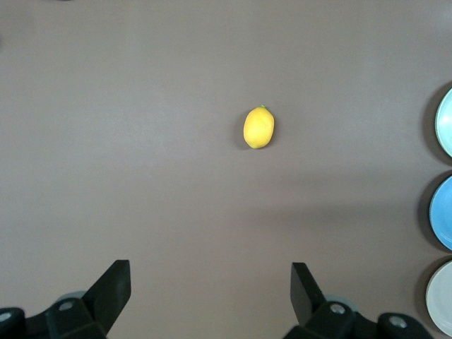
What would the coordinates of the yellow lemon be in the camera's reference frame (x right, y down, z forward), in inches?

(2.5, -4.0, 22.1)

